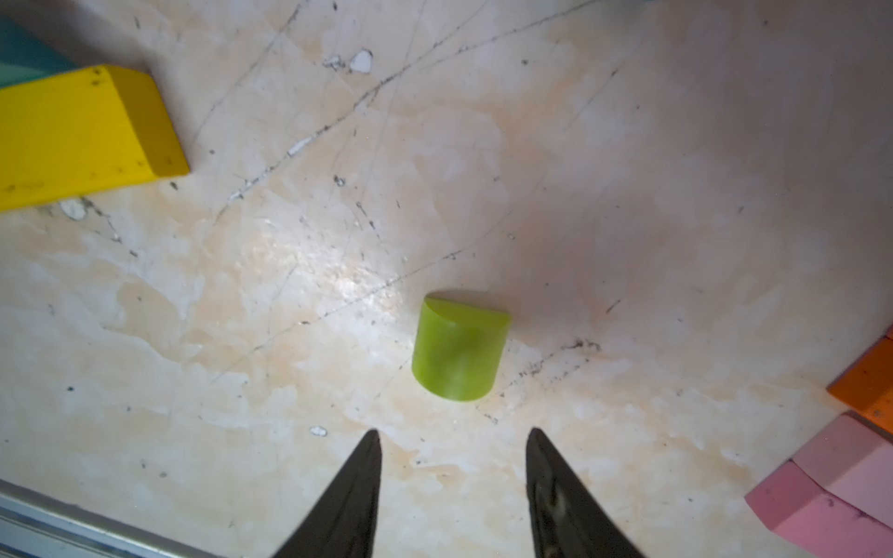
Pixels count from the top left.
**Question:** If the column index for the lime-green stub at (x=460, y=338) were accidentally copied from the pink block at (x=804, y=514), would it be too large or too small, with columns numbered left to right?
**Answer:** Too large.

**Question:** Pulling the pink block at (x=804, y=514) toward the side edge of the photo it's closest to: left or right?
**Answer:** Right.

